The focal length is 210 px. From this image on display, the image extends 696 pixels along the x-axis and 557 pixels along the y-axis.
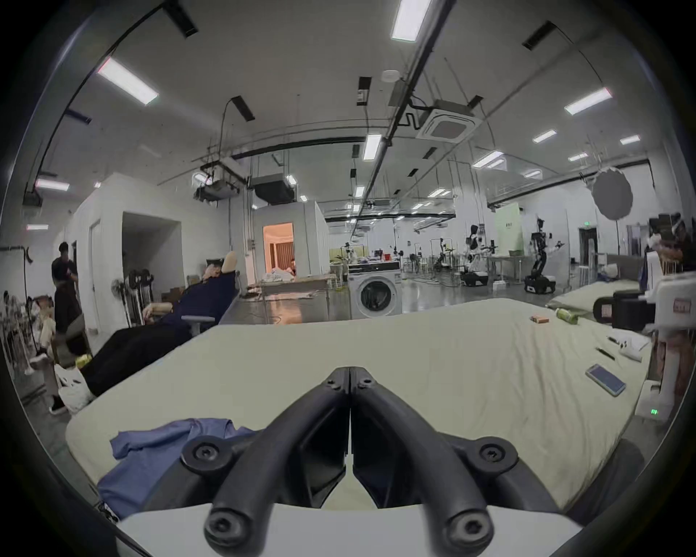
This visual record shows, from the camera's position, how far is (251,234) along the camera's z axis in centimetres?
671.0

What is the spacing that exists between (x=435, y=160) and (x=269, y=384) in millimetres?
10061

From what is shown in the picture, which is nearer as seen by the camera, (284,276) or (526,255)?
(284,276)

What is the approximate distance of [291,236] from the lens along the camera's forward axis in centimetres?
725.8

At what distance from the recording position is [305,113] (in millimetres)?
4680

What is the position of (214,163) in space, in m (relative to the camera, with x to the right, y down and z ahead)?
(-3.364, -2.900, 3.906)

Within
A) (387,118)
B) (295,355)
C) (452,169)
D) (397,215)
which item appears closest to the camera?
(295,355)

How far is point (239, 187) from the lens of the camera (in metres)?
5.962

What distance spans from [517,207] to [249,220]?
8.296 meters

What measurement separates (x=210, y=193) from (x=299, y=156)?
13.021 feet

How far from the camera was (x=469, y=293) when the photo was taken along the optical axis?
3959mm

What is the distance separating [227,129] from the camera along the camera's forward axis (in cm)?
454.6

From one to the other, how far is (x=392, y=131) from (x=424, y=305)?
3743 mm

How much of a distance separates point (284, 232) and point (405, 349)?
7298 millimetres

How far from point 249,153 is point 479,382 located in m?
5.637

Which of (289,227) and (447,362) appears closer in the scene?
(447,362)

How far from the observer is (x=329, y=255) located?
8.356 m

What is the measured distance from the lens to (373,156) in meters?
4.560

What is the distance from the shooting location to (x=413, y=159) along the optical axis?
808.5 cm

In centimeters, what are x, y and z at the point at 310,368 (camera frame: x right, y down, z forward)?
(-12.7, 30.1, 64.4)

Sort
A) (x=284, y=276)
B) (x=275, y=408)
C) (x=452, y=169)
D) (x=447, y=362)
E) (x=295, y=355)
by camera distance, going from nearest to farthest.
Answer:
(x=275, y=408), (x=447, y=362), (x=295, y=355), (x=284, y=276), (x=452, y=169)

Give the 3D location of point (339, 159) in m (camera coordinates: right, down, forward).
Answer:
(-0.391, -5.133, 7.844)

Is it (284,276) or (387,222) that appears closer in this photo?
(284,276)
